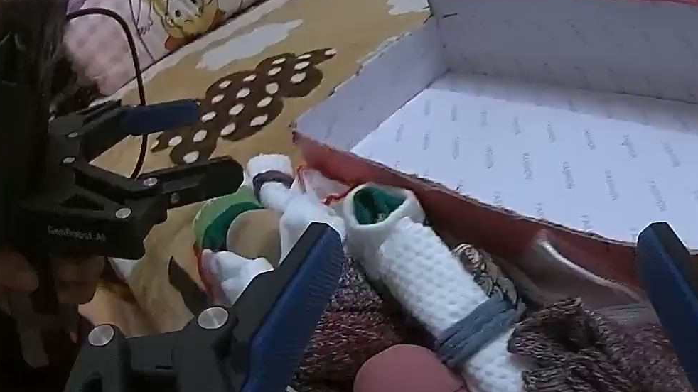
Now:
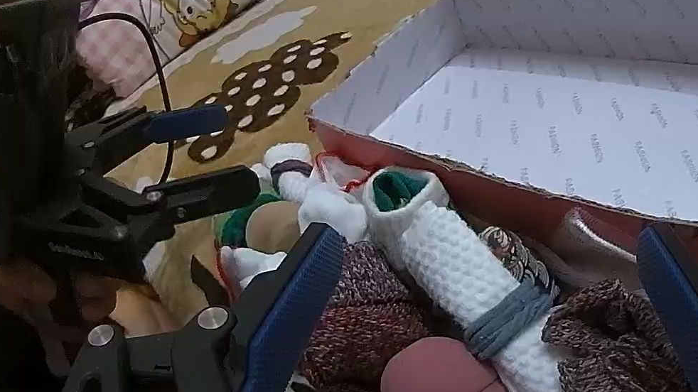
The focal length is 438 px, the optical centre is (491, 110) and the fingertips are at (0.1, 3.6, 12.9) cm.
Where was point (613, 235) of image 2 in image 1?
[578, 257]
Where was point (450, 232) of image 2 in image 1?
[425, 247]
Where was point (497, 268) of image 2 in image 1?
[467, 282]
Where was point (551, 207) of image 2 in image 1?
[520, 229]
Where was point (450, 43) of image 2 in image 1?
[432, 67]
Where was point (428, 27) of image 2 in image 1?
[412, 49]
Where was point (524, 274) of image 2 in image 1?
[492, 290]
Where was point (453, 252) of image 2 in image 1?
[427, 265]
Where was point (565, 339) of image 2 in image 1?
[529, 350]
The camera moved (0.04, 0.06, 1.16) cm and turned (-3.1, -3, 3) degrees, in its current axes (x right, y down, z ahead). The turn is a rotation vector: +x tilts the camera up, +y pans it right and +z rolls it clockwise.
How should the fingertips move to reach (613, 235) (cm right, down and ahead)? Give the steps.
In image 1: (578, 257)
Lens distortion: small
Without the rotation = (578, 257) rotated by (3.1, 3, -3) degrees = (607, 227)
Disparity in y = 227 - 235 = -8 px, too small to triangulate
Estimated depth ≈ 14.7 cm
Right of the camera ≈ 4.3 cm
Down from the camera ≈ 4.4 cm
From the fingertips = (right, down, depth) - fingertips = (4.3, 4.4, 14.7) - (0.1, 3.6, 12.9) = (4.2, 0.8, 1.8) cm
Between the fingers? no
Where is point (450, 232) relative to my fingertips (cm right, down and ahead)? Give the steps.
In image 1: (425, 247)
Lens distortion: too large to triangulate
Estimated depth ≈ 14.7 cm
Right of the camera = (x - centre x) · depth / focal length = (450 - 491) · 14.7 / 438 = -1.4 cm
Down from the camera = (y - centre y) · depth / focal length = (232 - 110) · 14.7 / 438 = 4.1 cm
From the fingertips = (right, down, depth) - fingertips = (-1.4, 4.1, 14.7) - (0.1, 3.6, 12.9) = (-1.5, 0.5, 1.8) cm
Between the fingers? no
